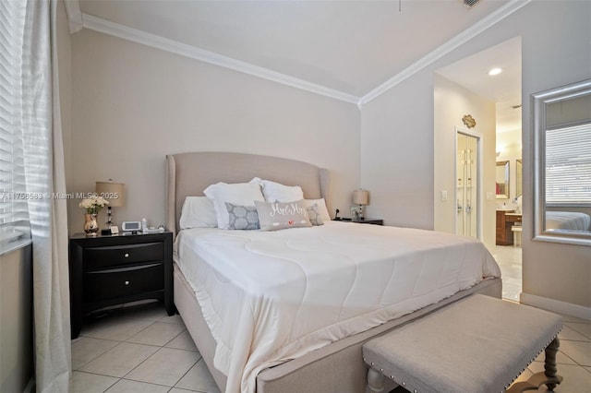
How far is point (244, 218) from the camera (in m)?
2.482
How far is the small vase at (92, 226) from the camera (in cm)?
220.7
